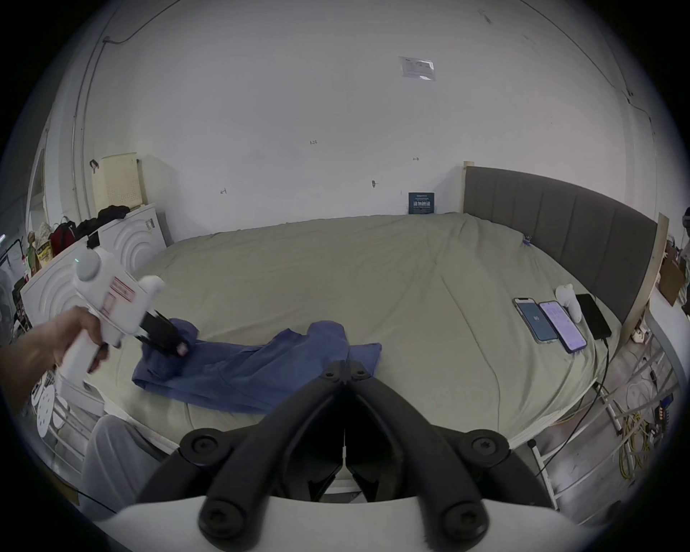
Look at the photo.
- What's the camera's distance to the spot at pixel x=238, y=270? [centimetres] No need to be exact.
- About 63 centimetres.
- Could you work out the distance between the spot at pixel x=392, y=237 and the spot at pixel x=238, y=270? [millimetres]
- About 588 millimetres.
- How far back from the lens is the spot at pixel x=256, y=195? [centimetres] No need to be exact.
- About 118 centimetres.
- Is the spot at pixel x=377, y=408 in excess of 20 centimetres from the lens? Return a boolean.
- False
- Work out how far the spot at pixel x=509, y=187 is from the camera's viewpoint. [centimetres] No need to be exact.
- About 67 centimetres.
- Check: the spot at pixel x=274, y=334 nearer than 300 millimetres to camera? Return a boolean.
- False
